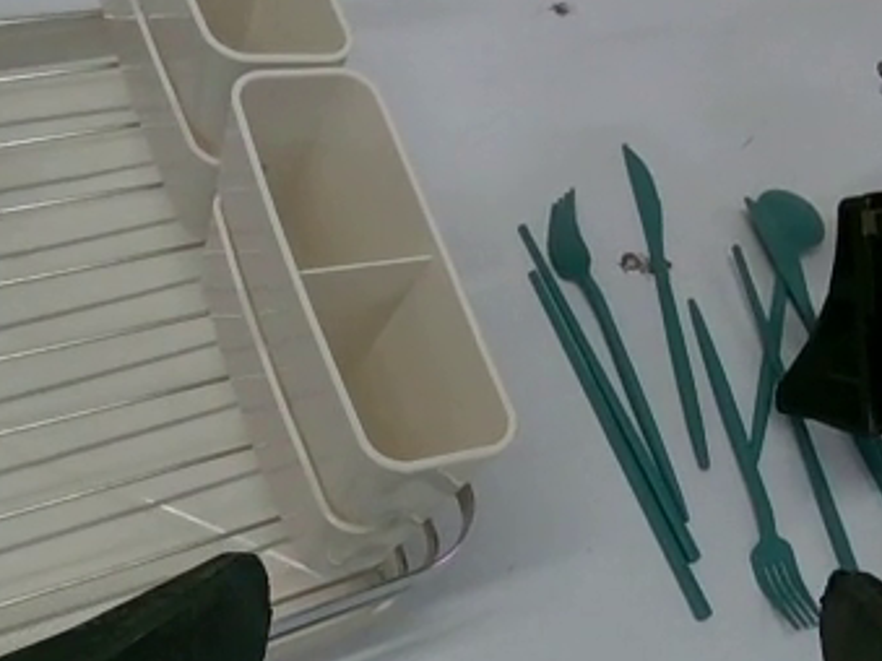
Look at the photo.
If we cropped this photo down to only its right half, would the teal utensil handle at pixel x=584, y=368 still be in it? yes
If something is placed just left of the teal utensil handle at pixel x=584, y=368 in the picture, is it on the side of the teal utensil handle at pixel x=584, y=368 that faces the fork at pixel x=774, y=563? no
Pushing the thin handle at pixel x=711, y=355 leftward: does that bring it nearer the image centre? yes
